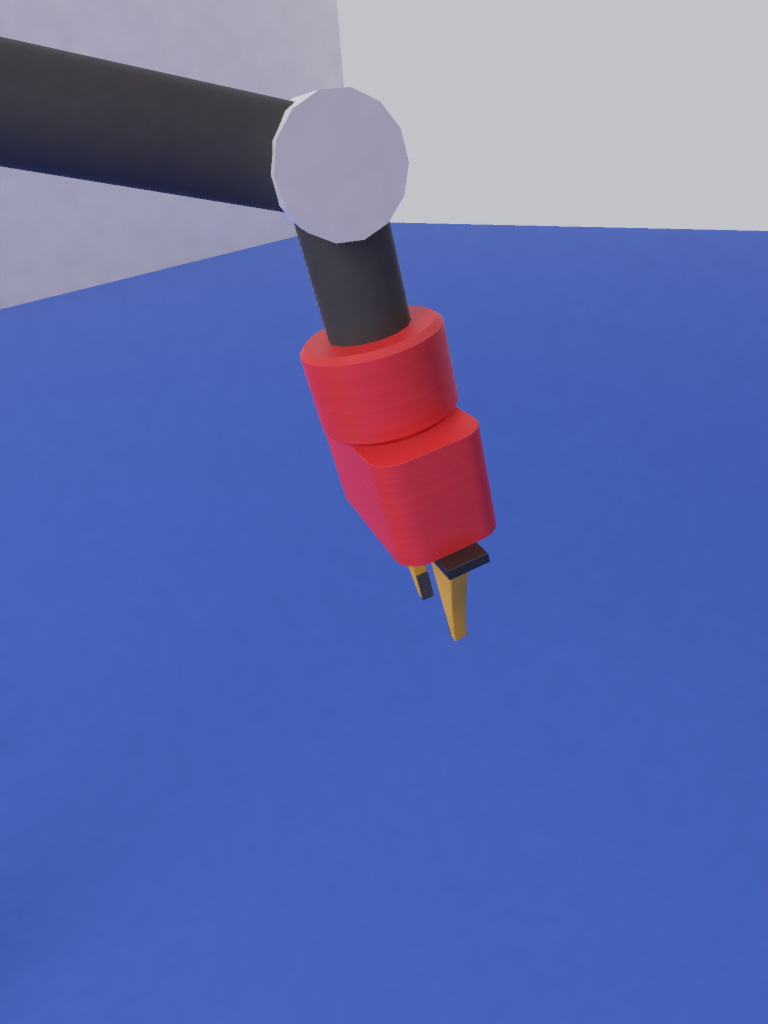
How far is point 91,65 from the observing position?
220 mm

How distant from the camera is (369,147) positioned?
0.793 ft

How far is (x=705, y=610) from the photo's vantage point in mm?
889

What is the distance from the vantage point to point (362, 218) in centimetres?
25.3

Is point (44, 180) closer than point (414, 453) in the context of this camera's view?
No

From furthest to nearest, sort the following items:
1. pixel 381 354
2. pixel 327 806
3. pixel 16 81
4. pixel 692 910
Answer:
pixel 327 806, pixel 692 910, pixel 381 354, pixel 16 81

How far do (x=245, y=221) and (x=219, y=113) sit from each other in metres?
4.060

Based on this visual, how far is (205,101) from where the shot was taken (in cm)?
23.1

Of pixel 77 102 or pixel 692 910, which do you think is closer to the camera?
pixel 77 102

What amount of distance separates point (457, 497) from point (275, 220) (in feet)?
13.938

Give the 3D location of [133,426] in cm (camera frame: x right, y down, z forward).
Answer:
(-62.6, -21.4, 160.6)

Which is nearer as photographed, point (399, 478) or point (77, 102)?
point (77, 102)

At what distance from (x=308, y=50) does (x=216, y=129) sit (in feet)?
15.042

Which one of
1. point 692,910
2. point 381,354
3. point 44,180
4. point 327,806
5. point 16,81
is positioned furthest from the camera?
point 44,180

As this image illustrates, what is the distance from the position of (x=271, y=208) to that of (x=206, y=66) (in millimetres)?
3973

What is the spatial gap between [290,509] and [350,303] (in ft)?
3.095

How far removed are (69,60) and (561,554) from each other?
0.921 m

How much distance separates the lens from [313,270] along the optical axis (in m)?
0.277

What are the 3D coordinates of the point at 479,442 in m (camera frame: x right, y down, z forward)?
(0.044, -0.032, 0.295)

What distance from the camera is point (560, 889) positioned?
1.920ft

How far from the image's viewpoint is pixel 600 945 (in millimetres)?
544

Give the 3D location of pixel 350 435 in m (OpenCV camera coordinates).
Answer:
(-0.016, -0.036, 0.299)

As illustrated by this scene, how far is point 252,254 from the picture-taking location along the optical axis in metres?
3.731
